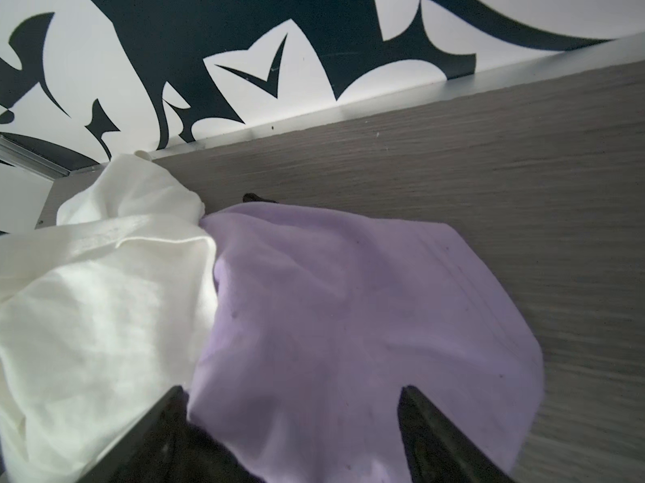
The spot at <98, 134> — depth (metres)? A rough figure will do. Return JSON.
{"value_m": 0.41}
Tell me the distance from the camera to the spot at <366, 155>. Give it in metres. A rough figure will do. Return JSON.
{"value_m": 0.24}
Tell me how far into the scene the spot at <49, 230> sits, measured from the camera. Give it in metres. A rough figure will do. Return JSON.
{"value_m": 0.14}
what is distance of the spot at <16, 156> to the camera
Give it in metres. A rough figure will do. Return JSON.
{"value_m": 0.49}
